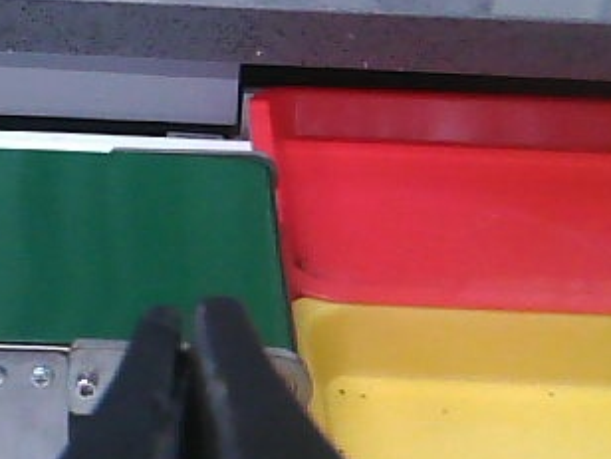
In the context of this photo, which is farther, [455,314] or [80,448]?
[455,314]

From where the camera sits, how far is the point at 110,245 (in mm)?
386

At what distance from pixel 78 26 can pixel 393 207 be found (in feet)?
0.735

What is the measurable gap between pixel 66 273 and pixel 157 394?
0.283m

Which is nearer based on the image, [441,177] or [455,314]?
[455,314]

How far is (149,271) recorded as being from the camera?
0.371 metres

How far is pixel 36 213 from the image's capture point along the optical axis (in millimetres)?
402

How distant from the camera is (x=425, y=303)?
438 millimetres

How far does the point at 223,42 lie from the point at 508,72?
0.181m

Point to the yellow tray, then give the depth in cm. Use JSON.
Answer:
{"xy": [590, 456], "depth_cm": 41.1}

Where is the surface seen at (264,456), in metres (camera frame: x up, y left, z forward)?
(-0.018, 0.003, 0.083)

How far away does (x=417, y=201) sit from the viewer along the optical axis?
591 millimetres

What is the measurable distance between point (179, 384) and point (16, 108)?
578 mm

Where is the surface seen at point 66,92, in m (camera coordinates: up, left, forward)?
(0.090, 0.158, 0.631)

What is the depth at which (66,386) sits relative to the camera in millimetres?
330

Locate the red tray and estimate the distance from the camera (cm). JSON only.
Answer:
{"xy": [550, 193], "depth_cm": 61.6}

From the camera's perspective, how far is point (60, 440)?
0.340 meters

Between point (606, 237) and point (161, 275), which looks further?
point (606, 237)

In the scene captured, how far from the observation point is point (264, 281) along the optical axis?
0.374 metres
